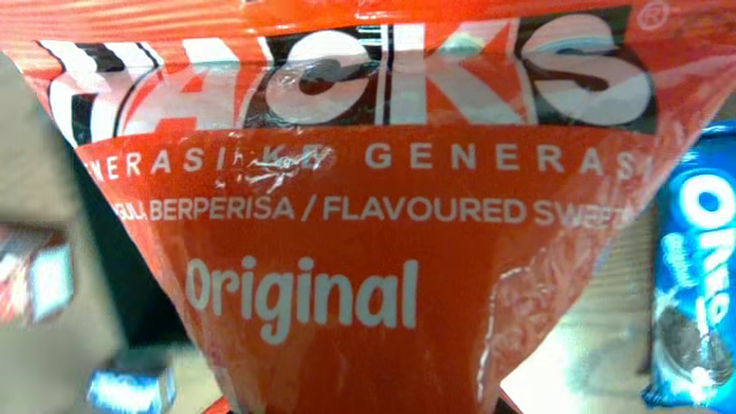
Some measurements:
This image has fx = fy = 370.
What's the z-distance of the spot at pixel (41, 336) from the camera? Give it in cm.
Approximately 39.6 cm.

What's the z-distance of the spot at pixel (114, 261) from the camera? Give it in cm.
Approximately 26.7 cm.

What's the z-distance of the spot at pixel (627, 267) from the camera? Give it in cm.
Approximately 25.5 cm.

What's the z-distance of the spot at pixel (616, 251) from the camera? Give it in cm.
Approximately 25.5 cm.

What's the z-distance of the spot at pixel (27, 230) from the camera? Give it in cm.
Approximately 37.5 cm.

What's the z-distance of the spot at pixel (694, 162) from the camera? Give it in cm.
Approximately 20.8 cm.

